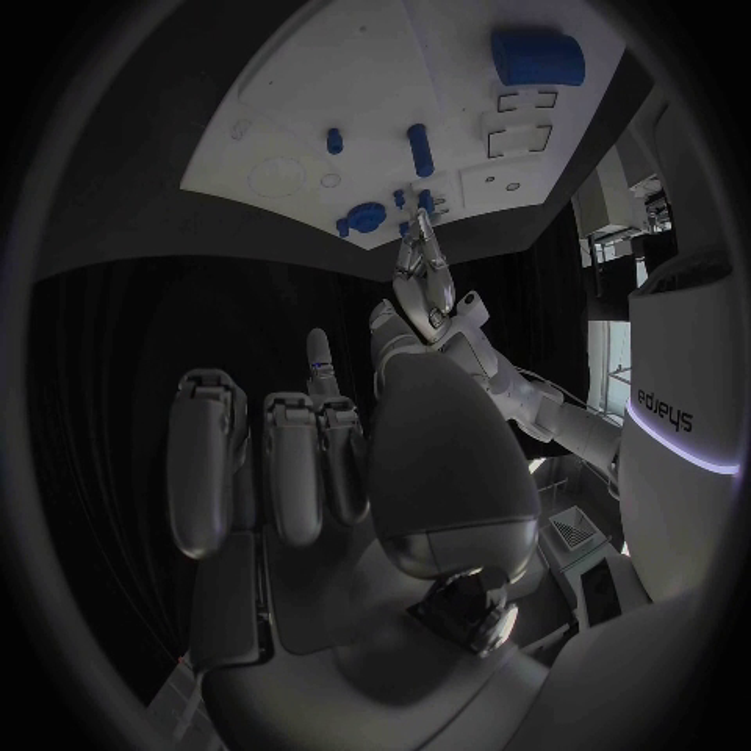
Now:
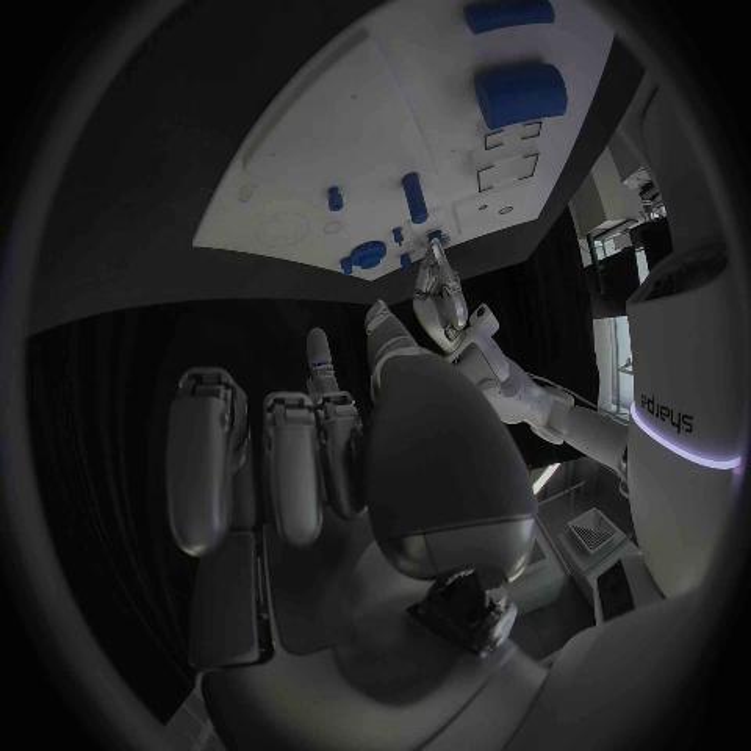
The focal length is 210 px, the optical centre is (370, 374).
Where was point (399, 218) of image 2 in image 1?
[402, 177]
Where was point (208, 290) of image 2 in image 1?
[196, 243]
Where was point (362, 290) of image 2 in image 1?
[357, 259]
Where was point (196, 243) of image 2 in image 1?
[184, 185]
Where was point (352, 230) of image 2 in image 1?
[351, 187]
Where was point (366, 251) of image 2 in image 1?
[365, 212]
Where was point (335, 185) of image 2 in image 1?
[336, 126]
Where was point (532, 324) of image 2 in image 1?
[527, 317]
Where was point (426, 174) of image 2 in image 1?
[434, 128]
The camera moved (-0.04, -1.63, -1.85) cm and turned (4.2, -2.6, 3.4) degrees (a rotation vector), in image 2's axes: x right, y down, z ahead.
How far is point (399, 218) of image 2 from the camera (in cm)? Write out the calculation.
In image 1: (402, 177)
Lens distortion: too large to triangulate
Depth by eye: about 25.7 cm
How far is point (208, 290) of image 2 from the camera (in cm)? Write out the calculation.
In image 1: (196, 243)
Lens distortion: too large to triangulate
Depth by eye: about 26.8 cm
